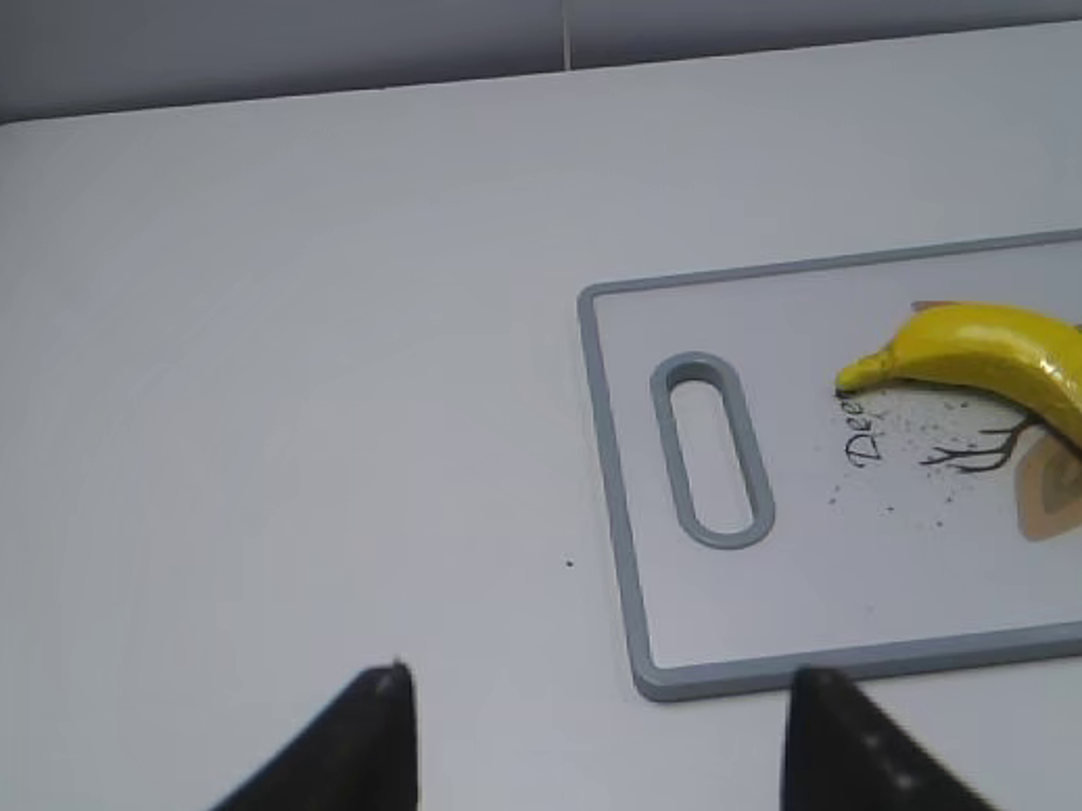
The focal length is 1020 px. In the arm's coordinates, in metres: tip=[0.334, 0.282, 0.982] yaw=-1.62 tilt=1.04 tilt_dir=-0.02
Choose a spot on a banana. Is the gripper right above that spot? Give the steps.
Banana: pixel (1016, 354)
Where the gripper would land: below the picture
Error right in the picture ≈ 0.167 m
Error up in the picture ≈ 0.256 m
Picture right, in the arm's axes = (cos(yaw), sin(yaw)) = (cos(-1.62), sin(-1.62)) = (-0.049, -0.999)
Picture up, in the arm's axes = (-sin(yaw), cos(yaw)) = (0.999, -0.049)
Move = error right × picture right + error up × picture up = 0.167 × (-0.049, -0.999) + 0.256 × (0.999, -0.049) = (0.248, -0.179) m
Target = tip + move = (0.334, 0.282) + (0.248, -0.179) = (0.582, 0.103) m
Length of the move = √(0.248² + (-0.179)²) = 0.306 m
Lined up (within 0.02 m)? 0.306 ≥ 0.02, so no
